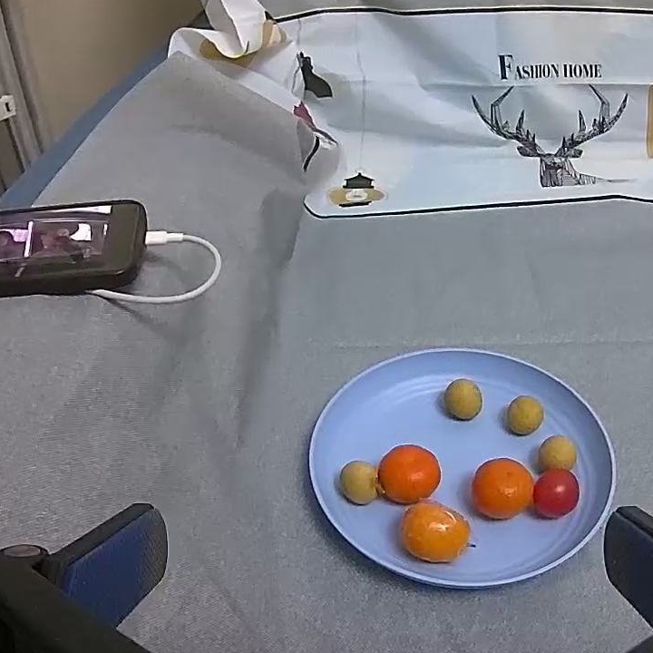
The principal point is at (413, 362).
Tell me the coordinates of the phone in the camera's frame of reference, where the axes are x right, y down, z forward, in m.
[-0.192, -0.058, 0.355]

